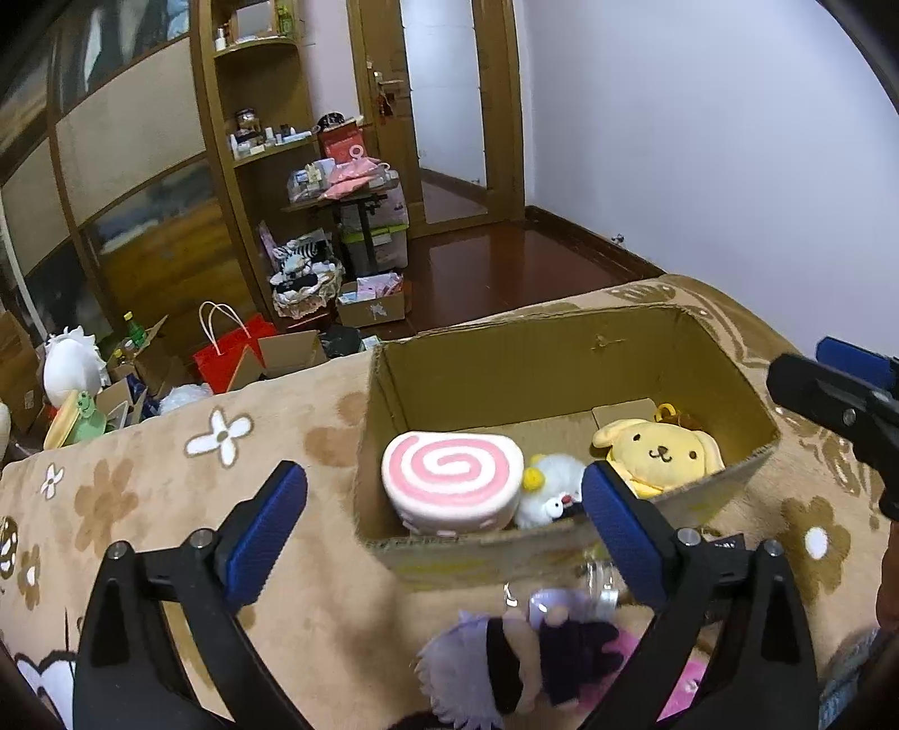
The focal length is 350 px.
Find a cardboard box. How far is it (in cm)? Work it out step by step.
Position in the image: (379, 310)
Opposite edges: (339, 314), (404, 306)
Apparent size = √((404 − 339)² + (314 − 306)²) = 65 px
Actual size ≈ 23.3 cm
Depth = focal length × actual size ÷ apparent size = 350 × 23.3 ÷ 65 = 125.5 cm
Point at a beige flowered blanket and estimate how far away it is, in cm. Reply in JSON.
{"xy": [338, 632], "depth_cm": 17.7}
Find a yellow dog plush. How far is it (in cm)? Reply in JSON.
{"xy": [657, 457], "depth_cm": 20.0}
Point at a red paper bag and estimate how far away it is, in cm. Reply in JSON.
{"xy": [217, 361], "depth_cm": 69.8}
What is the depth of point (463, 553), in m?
0.14
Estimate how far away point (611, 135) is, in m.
1.16
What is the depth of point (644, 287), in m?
0.45
